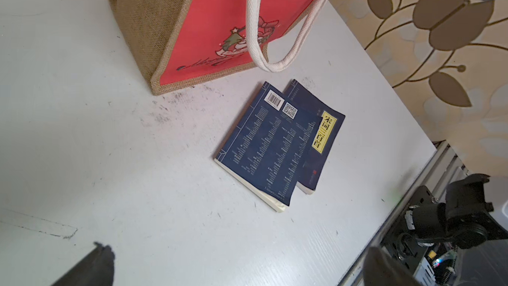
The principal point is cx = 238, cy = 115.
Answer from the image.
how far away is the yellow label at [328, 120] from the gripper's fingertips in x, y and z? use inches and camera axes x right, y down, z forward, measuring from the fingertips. [7.1, -1.7, 16.1]
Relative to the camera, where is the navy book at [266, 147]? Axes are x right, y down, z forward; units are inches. [1.8, 1.9, 16.4]
